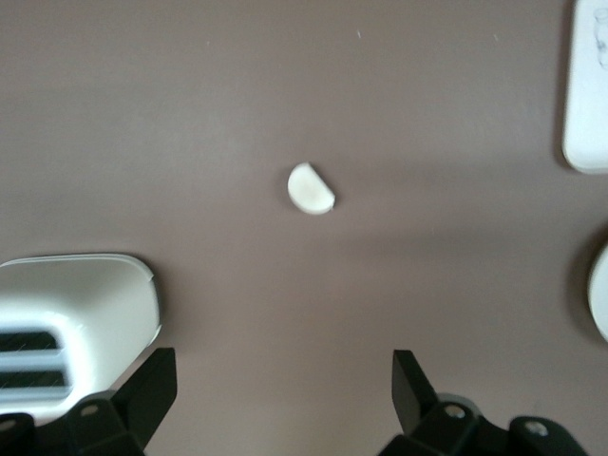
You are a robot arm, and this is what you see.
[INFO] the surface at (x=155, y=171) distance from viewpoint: 18.7in
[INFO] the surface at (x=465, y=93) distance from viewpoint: 17.8in
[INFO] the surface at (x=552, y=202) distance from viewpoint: 18.8in
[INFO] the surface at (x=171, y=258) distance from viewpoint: 19.7in
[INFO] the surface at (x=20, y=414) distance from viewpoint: 4.7in
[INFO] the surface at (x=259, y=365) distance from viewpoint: 20.8in
